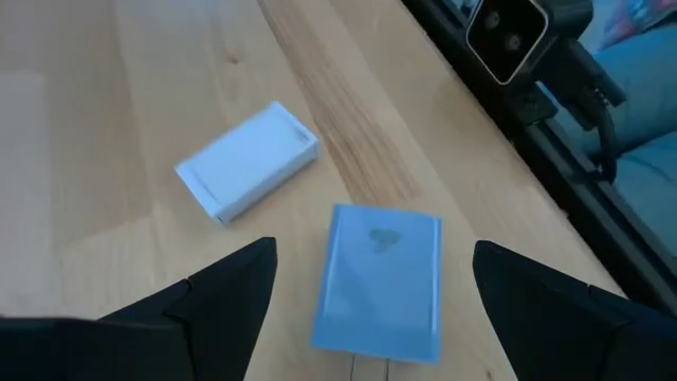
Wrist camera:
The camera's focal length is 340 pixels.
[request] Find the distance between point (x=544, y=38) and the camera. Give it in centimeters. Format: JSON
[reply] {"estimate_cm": 15.8}
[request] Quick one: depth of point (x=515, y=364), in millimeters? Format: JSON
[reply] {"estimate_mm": 85}
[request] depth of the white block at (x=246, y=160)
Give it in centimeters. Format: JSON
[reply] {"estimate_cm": 16.3}
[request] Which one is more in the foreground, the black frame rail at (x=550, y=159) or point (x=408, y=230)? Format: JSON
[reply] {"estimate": "point (x=408, y=230)"}
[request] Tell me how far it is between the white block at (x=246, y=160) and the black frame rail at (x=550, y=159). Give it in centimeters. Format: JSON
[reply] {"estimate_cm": 15.5}
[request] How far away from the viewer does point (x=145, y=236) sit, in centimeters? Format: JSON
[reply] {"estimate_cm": 16.3}
